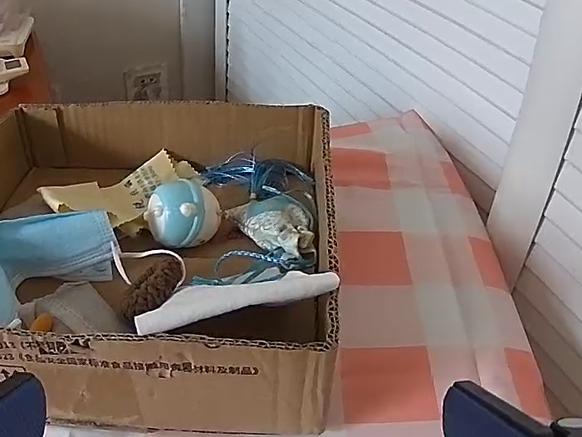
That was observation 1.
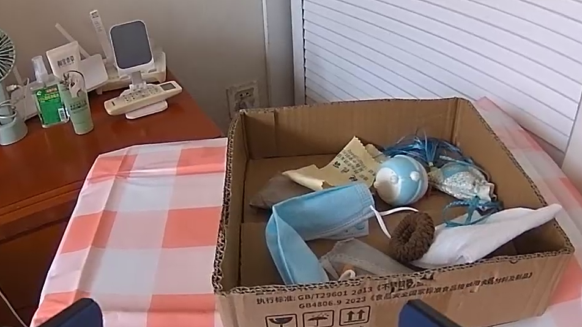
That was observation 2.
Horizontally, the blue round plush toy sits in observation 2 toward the right.
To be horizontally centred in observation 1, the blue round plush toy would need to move right.
